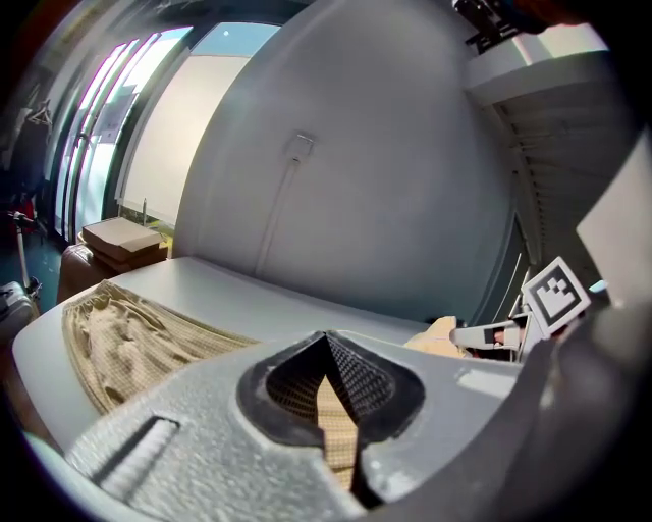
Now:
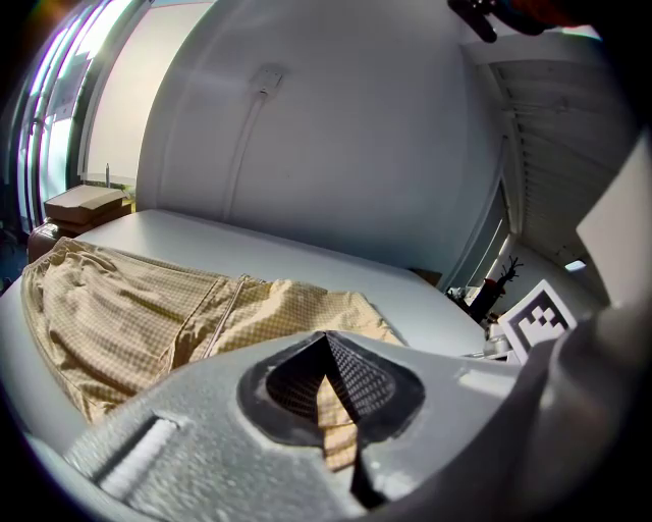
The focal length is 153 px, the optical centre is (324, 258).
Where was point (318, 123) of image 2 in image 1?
[344, 191]
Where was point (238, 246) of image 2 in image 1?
[272, 307]
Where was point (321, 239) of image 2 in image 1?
[344, 295]
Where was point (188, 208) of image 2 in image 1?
[223, 260]
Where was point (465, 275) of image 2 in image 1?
[487, 318]
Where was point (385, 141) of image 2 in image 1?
[404, 202]
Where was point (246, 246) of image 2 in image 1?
[278, 307]
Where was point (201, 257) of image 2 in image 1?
[240, 319]
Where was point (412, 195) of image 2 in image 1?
[430, 250]
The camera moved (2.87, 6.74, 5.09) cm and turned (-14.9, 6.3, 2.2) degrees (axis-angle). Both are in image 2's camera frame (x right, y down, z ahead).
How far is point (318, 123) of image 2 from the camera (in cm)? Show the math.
Same point in image 1: (344, 191)
Lens distortion: too large to triangulate
Depth ≈ 43.8 cm
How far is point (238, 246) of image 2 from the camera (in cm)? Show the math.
Same point in image 1: (272, 307)
Lens distortion: too large to triangulate
Depth ≈ 36.2 cm
